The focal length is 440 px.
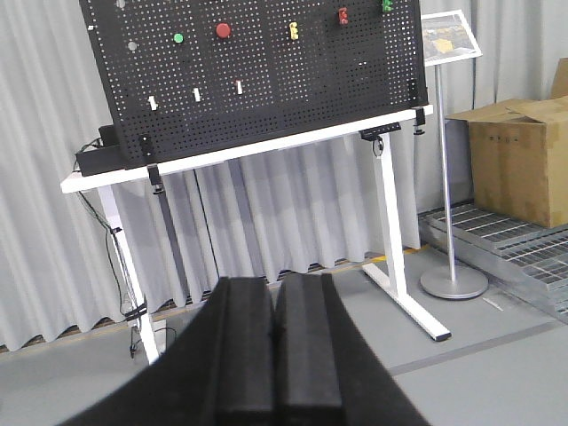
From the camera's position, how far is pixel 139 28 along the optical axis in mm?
1162

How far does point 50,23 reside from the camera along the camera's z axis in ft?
5.55

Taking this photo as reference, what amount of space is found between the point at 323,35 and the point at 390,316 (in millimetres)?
1107

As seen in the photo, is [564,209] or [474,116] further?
[474,116]

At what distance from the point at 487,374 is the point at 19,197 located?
73.01 inches

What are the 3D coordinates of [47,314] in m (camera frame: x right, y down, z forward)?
(-0.982, 0.530, 1.923)

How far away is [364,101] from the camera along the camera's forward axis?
4.452 ft

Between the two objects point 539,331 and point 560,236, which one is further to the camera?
point 560,236

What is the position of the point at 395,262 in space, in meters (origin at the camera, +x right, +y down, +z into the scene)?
(0.494, 0.282, 1.781)

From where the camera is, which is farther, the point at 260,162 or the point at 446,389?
the point at 260,162

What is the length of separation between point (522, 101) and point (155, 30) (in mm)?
1936

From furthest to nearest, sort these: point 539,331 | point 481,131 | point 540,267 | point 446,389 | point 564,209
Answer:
point 481,131, point 564,209, point 540,267, point 539,331, point 446,389

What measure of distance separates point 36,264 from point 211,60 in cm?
125.5

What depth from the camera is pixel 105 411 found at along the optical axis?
2.60 inches

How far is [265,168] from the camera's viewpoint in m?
2.02

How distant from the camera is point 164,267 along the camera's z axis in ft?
6.62

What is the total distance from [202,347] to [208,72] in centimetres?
121.0

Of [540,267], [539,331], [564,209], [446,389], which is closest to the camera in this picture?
[446,389]

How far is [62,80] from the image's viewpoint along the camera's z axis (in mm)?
1753

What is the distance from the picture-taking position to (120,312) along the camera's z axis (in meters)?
2.01

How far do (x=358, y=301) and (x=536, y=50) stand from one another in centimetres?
159.0

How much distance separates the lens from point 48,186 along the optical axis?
1830 mm

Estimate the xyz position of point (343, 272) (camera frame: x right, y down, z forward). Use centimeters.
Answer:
(34.7, 39.0, 215.8)
